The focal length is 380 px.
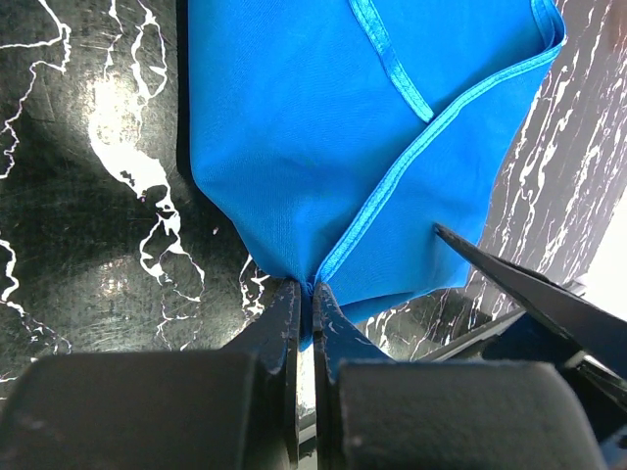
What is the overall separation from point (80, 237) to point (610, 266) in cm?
86.3

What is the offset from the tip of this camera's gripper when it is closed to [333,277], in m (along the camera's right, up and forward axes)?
(0.011, 0.001, 0.034)

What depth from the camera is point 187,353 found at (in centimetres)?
3.8

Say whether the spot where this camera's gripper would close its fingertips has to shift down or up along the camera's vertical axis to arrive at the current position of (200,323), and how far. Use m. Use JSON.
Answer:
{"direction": "down", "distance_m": 0.021}

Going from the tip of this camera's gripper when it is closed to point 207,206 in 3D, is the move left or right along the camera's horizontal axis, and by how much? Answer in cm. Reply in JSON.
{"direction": "left", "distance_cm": 4.4}

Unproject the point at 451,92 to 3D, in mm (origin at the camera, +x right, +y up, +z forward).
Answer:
(82, 88, 229)

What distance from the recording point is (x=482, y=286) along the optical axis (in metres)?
0.39

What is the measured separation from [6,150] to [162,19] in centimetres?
6.3

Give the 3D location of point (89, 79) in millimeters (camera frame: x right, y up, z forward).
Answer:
(-71, 50, 118)

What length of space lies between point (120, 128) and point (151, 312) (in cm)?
7.7

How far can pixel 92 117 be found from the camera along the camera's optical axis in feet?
0.40

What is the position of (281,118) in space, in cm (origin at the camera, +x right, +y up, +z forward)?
(-1.4, 5.1, 16.2)

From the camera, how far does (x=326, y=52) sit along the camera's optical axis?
0.544ft

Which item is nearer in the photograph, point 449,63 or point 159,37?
point 159,37

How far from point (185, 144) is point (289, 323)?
86 mm

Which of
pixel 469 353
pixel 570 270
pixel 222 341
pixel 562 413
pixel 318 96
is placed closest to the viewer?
pixel 562 413

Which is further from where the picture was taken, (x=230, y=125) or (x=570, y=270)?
(x=570, y=270)

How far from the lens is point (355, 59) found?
0.18m

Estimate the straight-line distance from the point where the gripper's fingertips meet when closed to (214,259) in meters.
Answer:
0.05

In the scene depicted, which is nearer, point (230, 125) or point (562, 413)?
point (562, 413)

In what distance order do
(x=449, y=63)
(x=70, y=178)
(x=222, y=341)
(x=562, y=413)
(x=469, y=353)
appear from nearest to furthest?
(x=562, y=413) < (x=222, y=341) < (x=70, y=178) < (x=449, y=63) < (x=469, y=353)

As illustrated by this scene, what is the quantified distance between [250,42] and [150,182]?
2.52 inches

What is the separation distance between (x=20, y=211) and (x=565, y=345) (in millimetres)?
222

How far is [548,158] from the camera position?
38.0 centimetres

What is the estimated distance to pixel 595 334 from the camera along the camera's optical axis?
6.22 inches

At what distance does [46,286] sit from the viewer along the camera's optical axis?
0.13 metres

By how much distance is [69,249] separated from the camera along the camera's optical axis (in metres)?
0.13
